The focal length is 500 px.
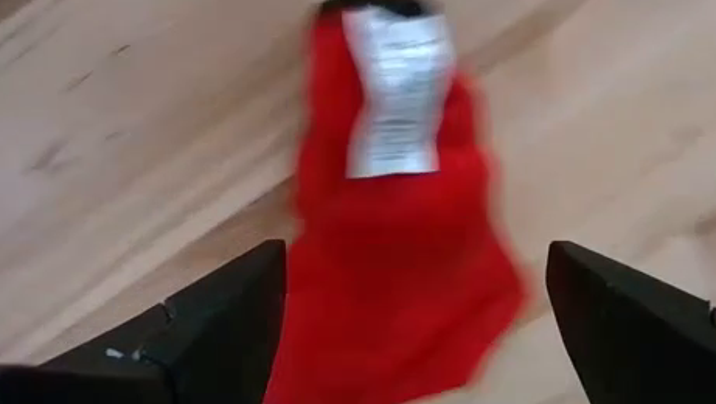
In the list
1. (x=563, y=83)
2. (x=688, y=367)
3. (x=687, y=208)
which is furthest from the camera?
(x=687, y=208)

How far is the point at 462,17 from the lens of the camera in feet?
0.567

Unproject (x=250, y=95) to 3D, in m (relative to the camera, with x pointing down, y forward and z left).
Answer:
(-0.036, 0.167, 0.036)

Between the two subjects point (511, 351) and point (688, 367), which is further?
point (511, 351)

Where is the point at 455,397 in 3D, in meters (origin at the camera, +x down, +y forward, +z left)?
(0.094, 0.245, -0.047)

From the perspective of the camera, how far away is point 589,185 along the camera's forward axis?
214 millimetres

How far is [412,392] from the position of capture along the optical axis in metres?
0.151

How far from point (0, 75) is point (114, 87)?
3.1 cm

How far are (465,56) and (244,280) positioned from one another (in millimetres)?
129

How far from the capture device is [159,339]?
0.065m

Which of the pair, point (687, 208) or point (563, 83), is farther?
point (687, 208)

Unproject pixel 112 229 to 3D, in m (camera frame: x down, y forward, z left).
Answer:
(0.009, 0.174, 0.084)

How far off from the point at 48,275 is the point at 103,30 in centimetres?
8.7

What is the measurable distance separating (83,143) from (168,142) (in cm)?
2.6

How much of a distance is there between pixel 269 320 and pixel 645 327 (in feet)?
0.202

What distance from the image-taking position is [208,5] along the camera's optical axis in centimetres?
15.3

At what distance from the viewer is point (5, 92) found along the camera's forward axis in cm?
15.0

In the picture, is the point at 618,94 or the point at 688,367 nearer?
the point at 688,367

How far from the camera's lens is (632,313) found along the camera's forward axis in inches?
2.90

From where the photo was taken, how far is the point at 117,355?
0.201 ft

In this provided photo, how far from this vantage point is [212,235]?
0.602ft

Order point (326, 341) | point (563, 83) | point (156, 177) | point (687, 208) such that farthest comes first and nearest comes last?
1. point (687, 208)
2. point (563, 83)
3. point (156, 177)
4. point (326, 341)

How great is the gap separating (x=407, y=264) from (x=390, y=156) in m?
0.034
